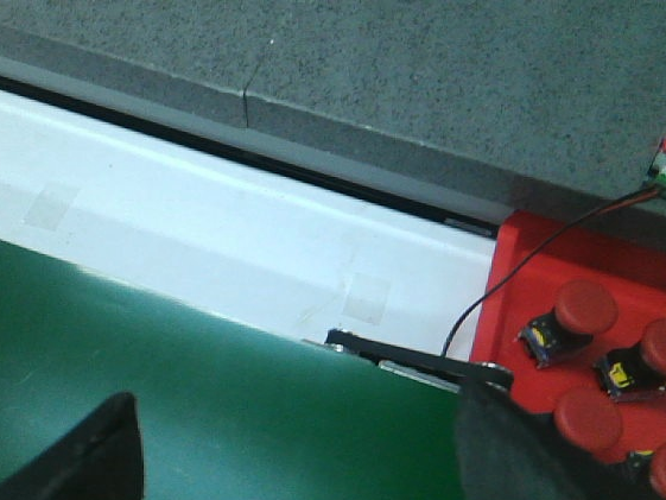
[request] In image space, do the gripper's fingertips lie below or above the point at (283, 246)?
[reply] below
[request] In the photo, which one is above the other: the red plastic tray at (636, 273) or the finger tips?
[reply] the red plastic tray at (636, 273)
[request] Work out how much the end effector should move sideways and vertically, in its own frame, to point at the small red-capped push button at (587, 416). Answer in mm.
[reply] right: 168 mm / down: 130 mm
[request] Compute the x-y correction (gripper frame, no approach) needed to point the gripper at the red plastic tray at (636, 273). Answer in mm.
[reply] right: 261 mm / down: 91 mm
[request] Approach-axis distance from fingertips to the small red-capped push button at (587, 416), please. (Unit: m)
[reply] 0.197 m
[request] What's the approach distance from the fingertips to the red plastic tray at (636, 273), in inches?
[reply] 13.0 in
